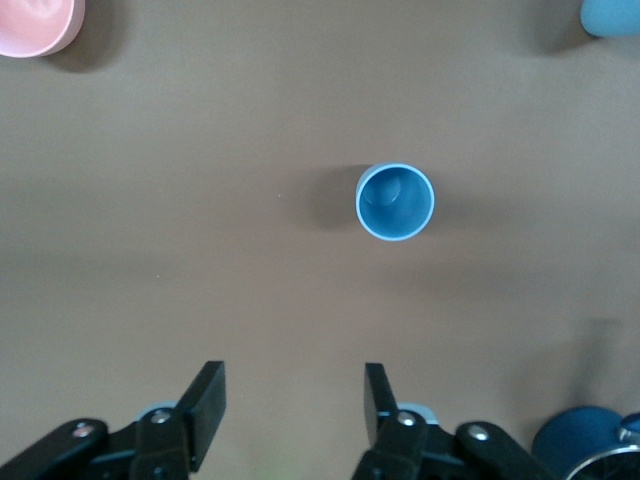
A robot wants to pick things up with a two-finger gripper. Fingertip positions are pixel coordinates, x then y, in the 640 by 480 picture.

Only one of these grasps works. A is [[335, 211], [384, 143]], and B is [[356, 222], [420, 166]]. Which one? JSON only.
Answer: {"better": "B", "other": "slips"}

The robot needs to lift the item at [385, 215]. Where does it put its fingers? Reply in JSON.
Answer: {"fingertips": [[358, 225], [423, 170]]}

